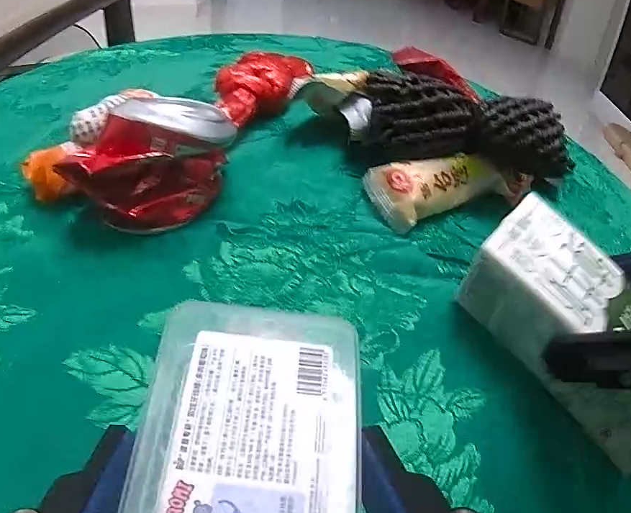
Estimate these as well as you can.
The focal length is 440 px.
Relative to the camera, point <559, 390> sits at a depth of 6.3 in.
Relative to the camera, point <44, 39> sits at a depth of 17.8 in.
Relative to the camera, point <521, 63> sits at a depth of 101.1 in.
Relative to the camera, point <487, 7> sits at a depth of 131.5 in.
